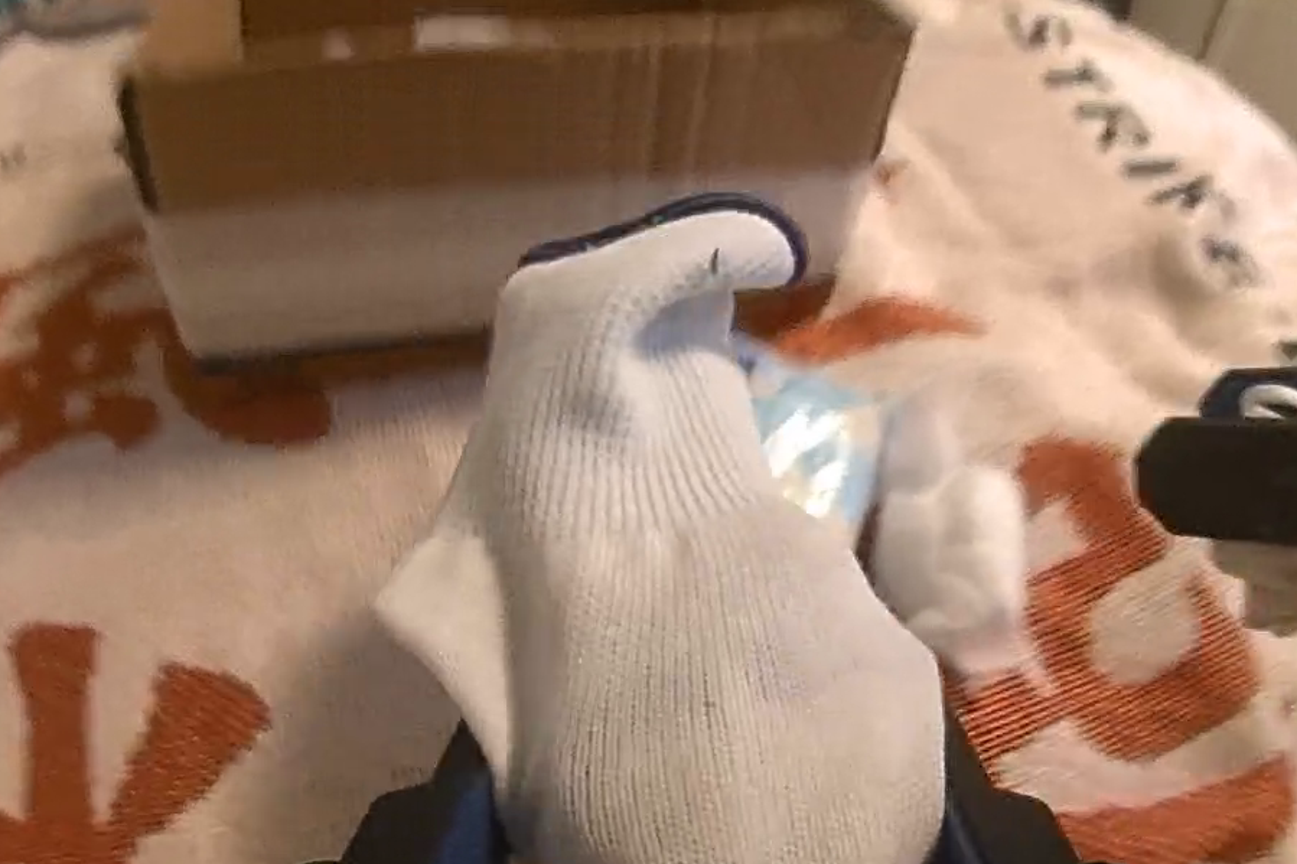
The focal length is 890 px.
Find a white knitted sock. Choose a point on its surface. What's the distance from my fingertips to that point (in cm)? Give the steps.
Where the fingertips would meet: pixel (704, 723), depth: about 13.1 cm
White knitted sock: pixel (701, 677), depth: about 10.2 cm
Ahead = object depth - fingertip depth = 10.2 - 13.1 = -2.9 cm
Right of the fingertips: about 0.0 cm
Down from the fingertips: about -1.3 cm
Straight-line distance = sqrt(ahead^2 + right^2 + down^2) = sqrt((-2.9)^2 + 0.0^2 + (-1.3)^2) = 3.2 cm
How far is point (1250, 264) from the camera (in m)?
0.358
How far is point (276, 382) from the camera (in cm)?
25.3
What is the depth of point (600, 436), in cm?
11.5
